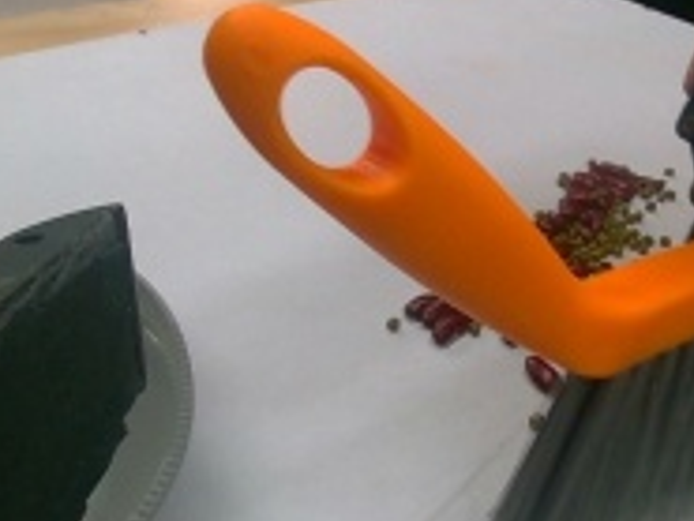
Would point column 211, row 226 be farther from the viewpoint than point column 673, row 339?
yes
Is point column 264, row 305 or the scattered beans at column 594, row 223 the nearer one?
point column 264, row 305
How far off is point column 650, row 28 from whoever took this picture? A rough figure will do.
about 61 centimetres
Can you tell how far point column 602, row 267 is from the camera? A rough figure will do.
about 32 centimetres
